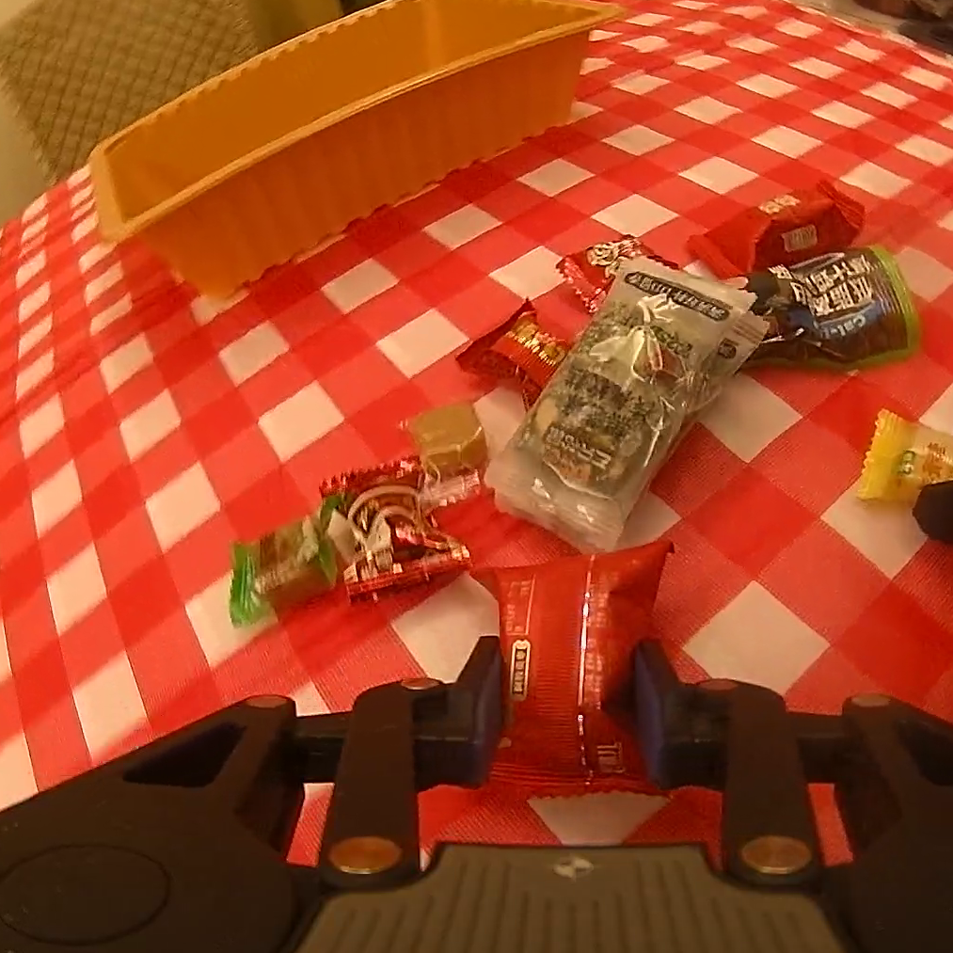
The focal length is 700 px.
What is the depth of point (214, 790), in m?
0.07
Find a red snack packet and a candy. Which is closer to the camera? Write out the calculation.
Red snack packet: at (577, 620), depth: about 14.6 cm
Candy: at (843, 310), depth: about 22.1 cm
Depths: 14.6 < 22.1
Answer: red snack packet
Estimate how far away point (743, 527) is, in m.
0.20
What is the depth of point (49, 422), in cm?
27.2
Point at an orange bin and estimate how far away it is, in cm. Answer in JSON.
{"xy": [346, 119], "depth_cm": 26.4}
